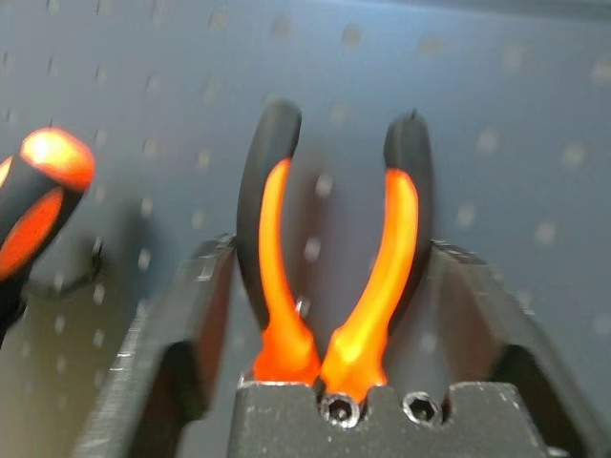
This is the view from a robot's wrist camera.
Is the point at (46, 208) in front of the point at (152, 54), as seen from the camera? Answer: yes
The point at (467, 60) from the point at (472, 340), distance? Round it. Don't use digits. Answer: nine centimetres
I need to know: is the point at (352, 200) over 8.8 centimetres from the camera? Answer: yes
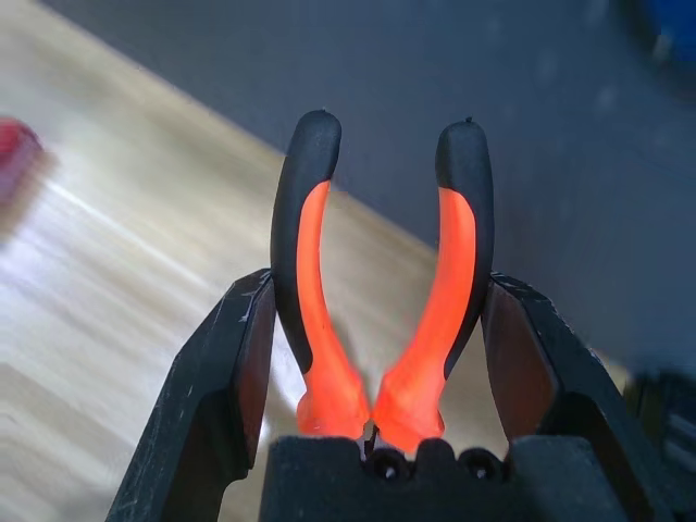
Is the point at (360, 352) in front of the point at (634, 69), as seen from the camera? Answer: no
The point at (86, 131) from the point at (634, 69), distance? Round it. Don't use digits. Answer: twenty-nine centimetres
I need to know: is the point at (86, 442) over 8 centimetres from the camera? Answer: yes
